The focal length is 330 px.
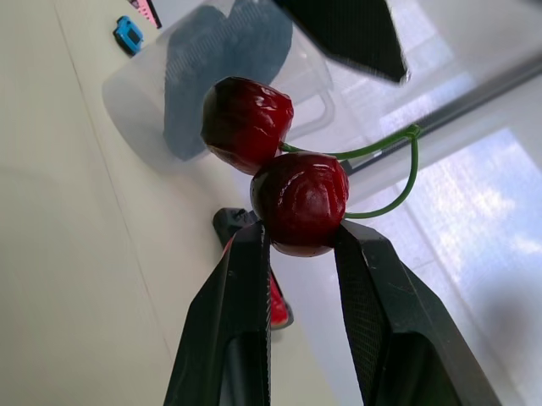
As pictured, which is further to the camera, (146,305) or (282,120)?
(146,305)

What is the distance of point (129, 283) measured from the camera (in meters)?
0.290

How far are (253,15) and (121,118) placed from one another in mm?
195

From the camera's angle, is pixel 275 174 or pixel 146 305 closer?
pixel 275 174

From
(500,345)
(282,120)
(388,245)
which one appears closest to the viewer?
(388,245)

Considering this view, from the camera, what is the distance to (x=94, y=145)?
1.132ft

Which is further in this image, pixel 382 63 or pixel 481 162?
pixel 481 162

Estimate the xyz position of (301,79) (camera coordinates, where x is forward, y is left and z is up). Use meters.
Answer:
(0.397, -0.034, 0.148)

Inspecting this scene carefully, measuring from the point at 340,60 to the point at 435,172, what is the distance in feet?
2.301

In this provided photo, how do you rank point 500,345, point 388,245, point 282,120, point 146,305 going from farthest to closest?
1. point 500,345
2. point 146,305
3. point 282,120
4. point 388,245

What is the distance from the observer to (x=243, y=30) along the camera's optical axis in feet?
1.198

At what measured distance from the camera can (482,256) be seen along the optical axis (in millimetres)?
671

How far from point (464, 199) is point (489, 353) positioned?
0.307 m

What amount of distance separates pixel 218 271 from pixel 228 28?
36.2 centimetres

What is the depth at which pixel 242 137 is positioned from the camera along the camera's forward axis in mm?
98

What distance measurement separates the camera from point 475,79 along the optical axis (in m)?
0.729

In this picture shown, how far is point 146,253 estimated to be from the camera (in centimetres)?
33.2

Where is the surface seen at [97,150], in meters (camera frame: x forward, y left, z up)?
(0.346, 0.183, 0.055)

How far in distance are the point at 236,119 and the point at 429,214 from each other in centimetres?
71.2

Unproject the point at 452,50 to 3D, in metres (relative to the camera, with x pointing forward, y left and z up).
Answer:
(0.750, -0.412, 0.350)

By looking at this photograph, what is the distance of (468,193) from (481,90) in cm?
23.1

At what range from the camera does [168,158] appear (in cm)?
43.1

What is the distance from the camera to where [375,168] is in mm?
768
